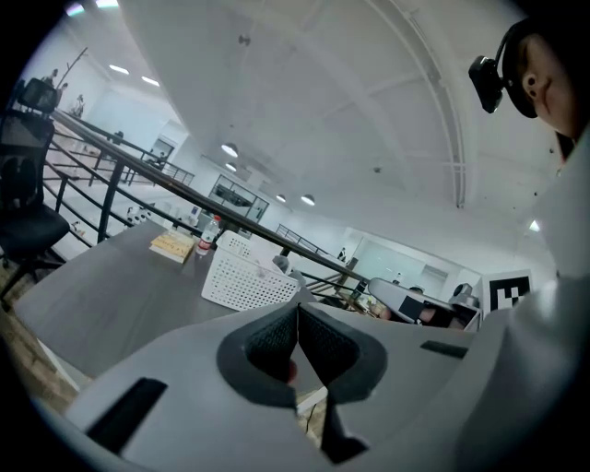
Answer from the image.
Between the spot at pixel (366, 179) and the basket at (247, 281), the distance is 417 cm.
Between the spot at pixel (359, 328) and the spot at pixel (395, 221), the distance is 439 cm.
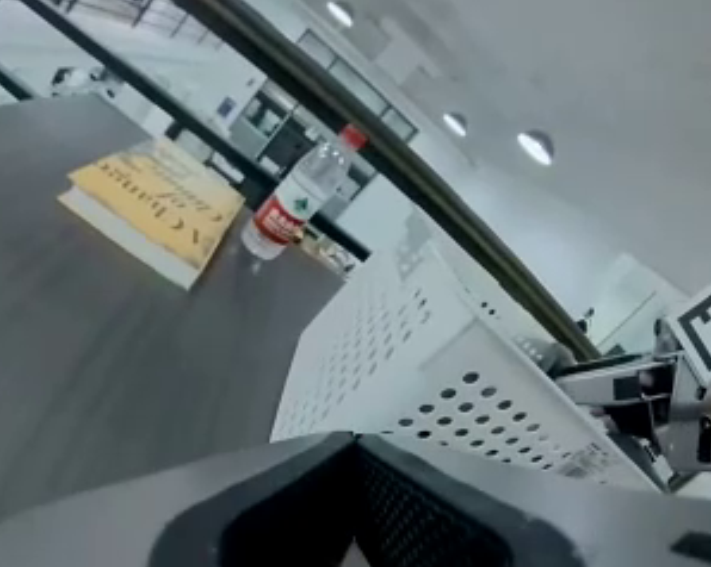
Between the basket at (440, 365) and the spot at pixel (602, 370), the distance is 22 cm.
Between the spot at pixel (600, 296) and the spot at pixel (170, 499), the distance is 531 cm.
